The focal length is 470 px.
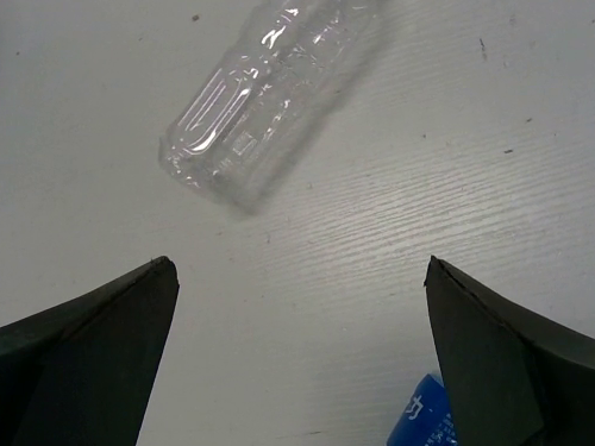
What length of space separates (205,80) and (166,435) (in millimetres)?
267

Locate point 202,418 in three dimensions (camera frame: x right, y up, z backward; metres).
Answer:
(-0.066, -0.136, -0.327)

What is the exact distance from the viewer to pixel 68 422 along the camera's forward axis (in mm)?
88

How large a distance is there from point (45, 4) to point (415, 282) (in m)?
0.440

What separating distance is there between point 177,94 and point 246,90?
64 mm

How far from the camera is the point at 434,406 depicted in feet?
0.720

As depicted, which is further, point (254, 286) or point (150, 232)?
point (150, 232)

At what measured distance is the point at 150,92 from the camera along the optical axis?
390 mm

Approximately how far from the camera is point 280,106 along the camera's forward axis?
338 mm

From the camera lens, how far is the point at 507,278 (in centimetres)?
26.1

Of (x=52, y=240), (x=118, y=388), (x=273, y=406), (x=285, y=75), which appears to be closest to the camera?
(x=118, y=388)

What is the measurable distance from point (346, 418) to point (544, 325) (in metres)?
0.222

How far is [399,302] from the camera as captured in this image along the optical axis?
284mm

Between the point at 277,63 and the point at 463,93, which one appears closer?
the point at 463,93

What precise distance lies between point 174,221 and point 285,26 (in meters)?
0.167

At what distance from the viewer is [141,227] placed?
0.373m

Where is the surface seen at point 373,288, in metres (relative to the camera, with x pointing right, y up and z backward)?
(0.048, -0.041, -0.292)

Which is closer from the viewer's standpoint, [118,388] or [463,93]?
[118,388]

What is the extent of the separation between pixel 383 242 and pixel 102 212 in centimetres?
23.7

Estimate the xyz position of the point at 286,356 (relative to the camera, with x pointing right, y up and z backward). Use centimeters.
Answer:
(-0.7, -8.8, -30.9)

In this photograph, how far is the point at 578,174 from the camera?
25.4 centimetres

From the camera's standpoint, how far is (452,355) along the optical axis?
119 millimetres

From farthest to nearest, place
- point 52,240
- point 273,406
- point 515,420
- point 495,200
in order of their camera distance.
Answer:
point 52,240
point 273,406
point 495,200
point 515,420
